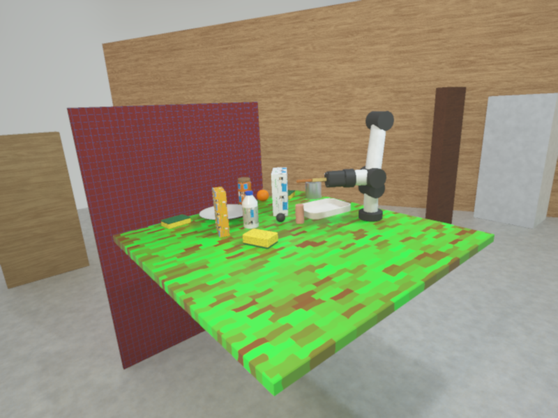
depth at the mug @ (313, 190) ... 1.7 m.
nearer the camera, point (300, 209) or the tray @ (324, 207) ... Point (300, 209).
point (478, 323) minus the bottle @ (250, 211) depth ... 0.8 m.
